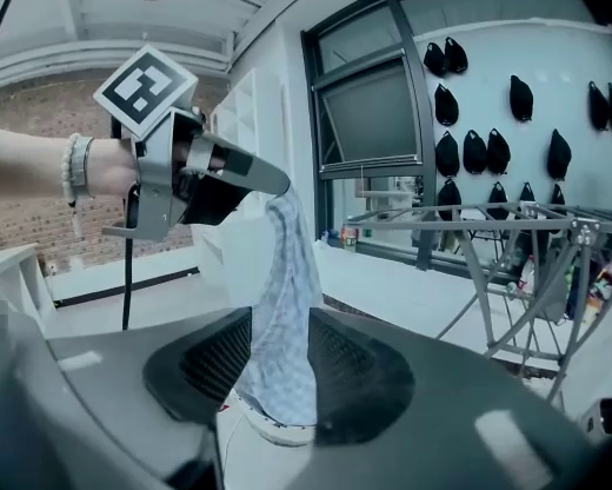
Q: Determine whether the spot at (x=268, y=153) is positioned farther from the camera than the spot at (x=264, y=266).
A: no
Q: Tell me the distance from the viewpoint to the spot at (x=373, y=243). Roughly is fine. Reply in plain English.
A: It's about 1.5 metres away.
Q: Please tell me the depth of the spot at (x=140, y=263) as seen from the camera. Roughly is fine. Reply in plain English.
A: Roughly 1.4 metres from the viewpoint.
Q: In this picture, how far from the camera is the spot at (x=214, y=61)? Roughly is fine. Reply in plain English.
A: It's about 1.2 metres away.
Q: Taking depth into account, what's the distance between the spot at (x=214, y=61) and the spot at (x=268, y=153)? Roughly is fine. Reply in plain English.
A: roughly 1.5 metres
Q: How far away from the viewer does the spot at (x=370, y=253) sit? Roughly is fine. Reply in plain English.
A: I'd say 1.4 metres.
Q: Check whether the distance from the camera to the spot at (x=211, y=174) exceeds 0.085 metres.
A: yes
